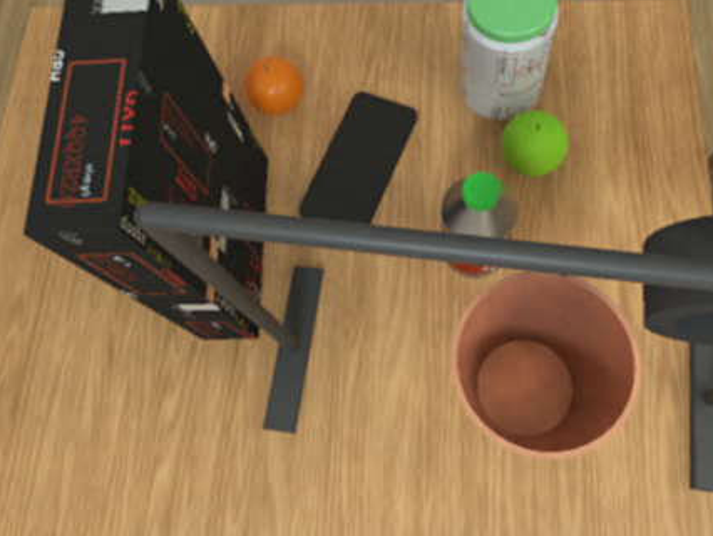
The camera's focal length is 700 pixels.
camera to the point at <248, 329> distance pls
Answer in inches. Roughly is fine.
26

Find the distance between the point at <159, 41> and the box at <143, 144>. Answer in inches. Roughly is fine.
3

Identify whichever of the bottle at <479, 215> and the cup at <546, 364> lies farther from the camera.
bottle

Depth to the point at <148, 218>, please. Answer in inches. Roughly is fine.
14

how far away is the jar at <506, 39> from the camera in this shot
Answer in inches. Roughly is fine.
24

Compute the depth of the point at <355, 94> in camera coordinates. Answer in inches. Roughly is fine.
30

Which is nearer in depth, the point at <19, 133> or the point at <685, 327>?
point at <685, 327>

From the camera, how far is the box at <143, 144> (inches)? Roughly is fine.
17

